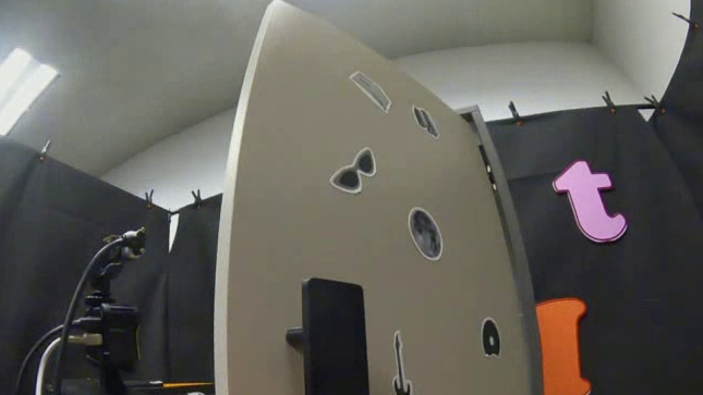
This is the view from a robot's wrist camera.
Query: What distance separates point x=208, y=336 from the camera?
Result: 29 in or so.
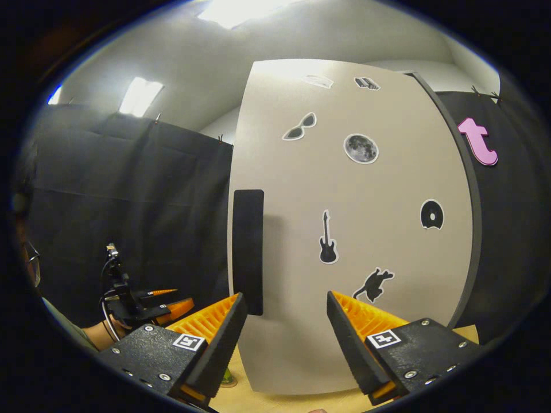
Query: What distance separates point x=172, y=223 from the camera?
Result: 33 in or so.
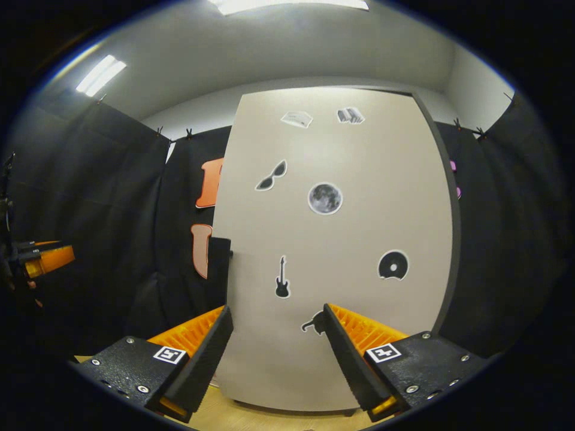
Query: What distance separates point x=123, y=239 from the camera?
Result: 26 in or so.
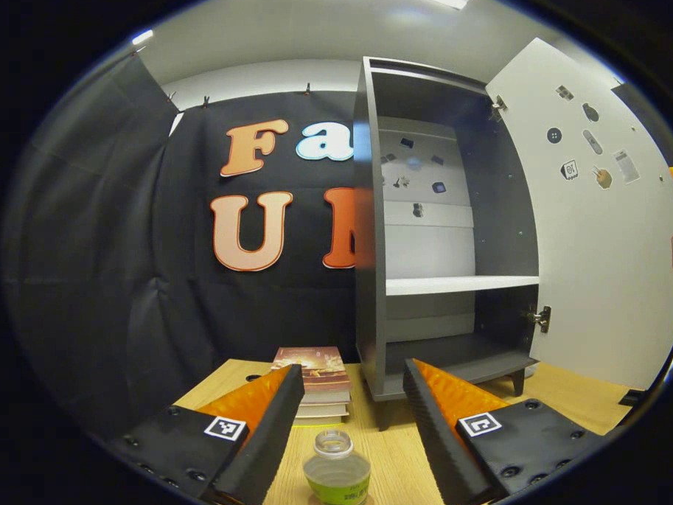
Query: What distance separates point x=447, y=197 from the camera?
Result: 25 in or so.
